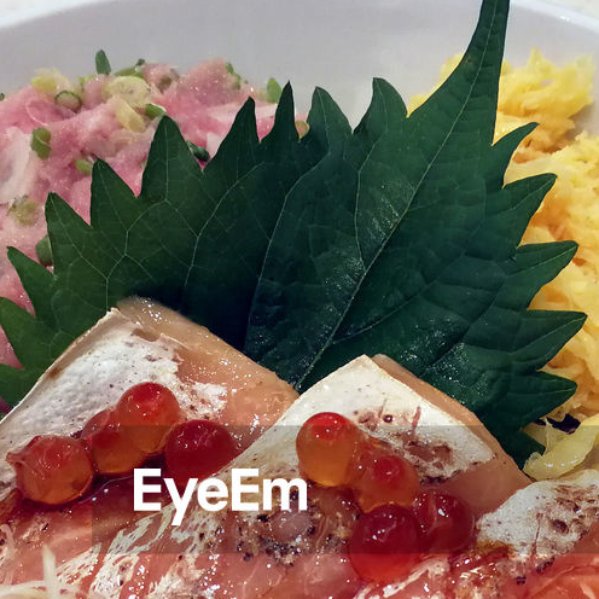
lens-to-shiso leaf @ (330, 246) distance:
178 mm
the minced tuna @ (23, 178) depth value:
195 mm
